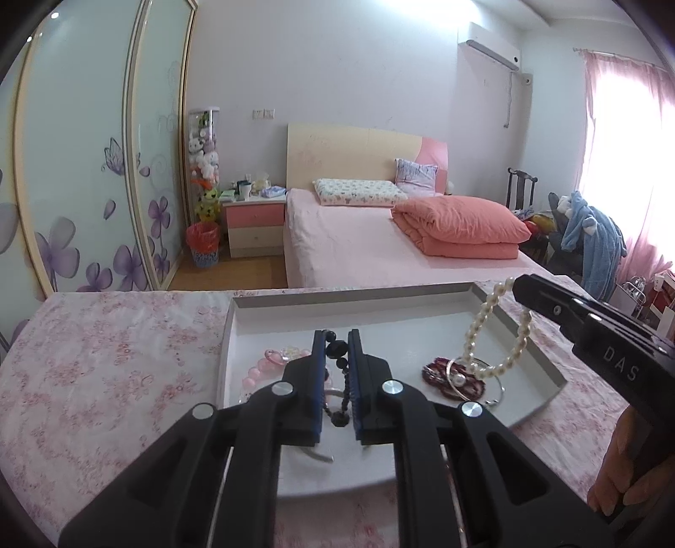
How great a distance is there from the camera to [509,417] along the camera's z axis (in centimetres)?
18.0

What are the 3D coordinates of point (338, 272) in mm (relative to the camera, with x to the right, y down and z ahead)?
(6, -8, 1001)

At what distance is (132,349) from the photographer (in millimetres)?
217

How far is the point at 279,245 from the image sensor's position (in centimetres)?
192.2

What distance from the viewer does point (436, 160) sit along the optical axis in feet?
6.95

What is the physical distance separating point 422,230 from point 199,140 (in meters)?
1.64

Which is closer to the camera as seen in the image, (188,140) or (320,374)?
(320,374)

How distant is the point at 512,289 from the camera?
0.441 feet

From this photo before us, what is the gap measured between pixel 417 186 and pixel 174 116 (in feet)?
6.72

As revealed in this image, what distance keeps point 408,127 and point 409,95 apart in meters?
0.32

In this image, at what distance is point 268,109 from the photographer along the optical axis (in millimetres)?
1694

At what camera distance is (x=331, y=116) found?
6.014 ft

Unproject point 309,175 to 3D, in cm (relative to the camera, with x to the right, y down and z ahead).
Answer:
(-21.8, -79.9, 198.0)

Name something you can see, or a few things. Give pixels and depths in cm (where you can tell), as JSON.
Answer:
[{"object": "pink bed", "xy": [380, 249], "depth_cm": 120.8}, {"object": "nightstand", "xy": [253, 224], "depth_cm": 180.2}, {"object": "silver bangle", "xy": [496, 386]}, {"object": "floral cloth", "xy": [106, 358]}, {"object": "grey shallow tray", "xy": [524, 383], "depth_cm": 21.5}, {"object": "black bead string", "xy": [341, 363]}]

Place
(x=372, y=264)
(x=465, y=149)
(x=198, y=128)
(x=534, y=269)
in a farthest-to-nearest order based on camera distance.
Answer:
(x=465, y=149), (x=198, y=128), (x=534, y=269), (x=372, y=264)

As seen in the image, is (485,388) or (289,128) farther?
(289,128)

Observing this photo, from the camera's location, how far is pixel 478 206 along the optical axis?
3.974 feet

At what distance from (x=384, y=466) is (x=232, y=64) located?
2.36m
